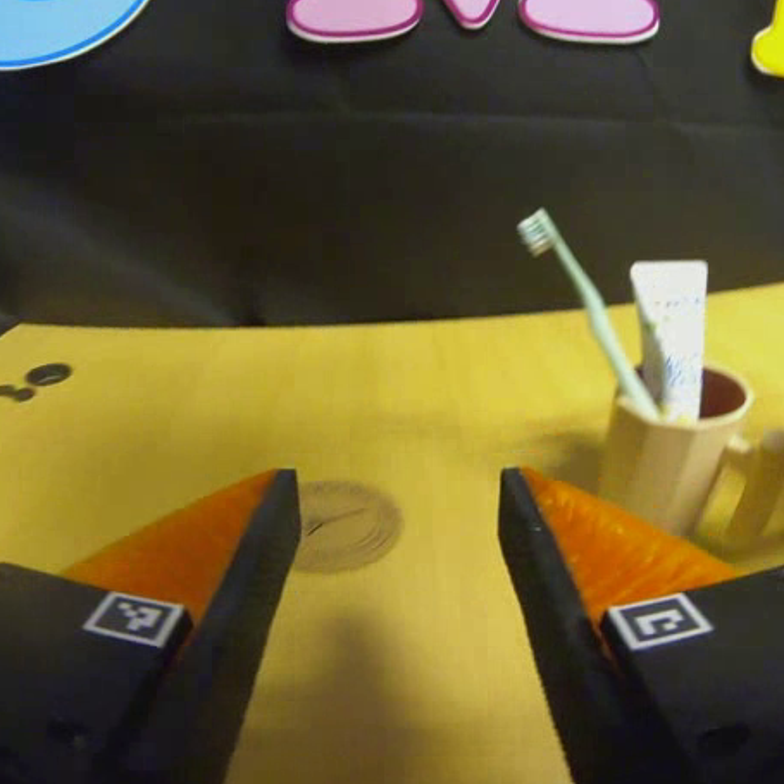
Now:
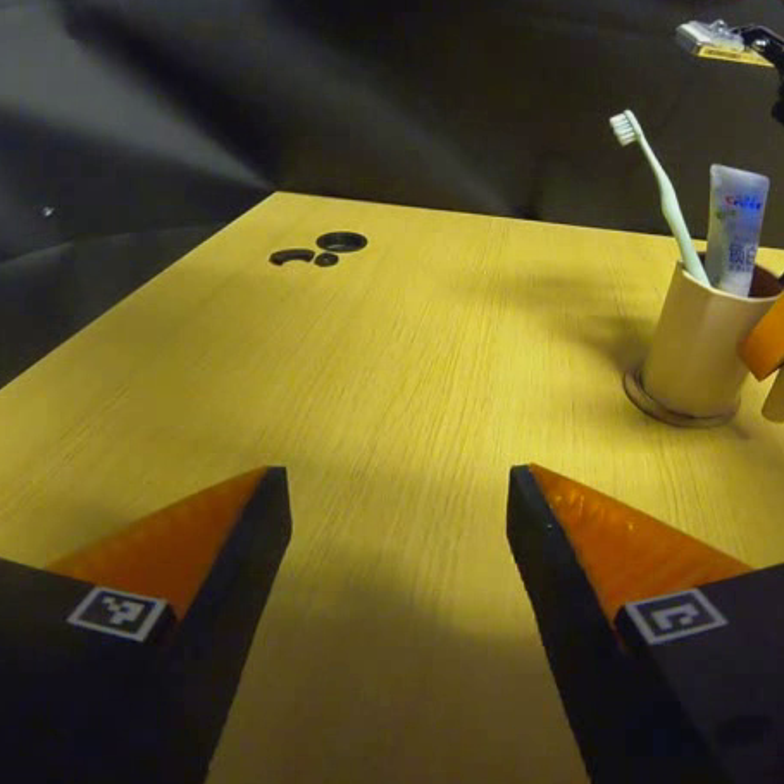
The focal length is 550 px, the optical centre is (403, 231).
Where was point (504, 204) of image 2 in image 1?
[224, 314]
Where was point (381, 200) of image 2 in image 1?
[106, 325]
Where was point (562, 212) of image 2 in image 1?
[286, 315]
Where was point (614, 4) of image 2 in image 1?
[258, 82]
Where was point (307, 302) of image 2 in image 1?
out of view
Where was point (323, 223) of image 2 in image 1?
[36, 355]
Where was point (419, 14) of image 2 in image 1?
[70, 130]
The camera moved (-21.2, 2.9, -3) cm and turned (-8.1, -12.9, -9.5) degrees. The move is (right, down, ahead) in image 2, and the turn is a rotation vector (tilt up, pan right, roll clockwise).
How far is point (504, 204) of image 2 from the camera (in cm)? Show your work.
In image 1: (224, 314)
Lens distortion: too large to triangulate
Depth by eye ≈ 67.8 cm
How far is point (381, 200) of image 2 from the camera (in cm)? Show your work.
In image 1: (106, 325)
Lens distortion: too large to triangulate
Depth by eye ≈ 70.6 cm
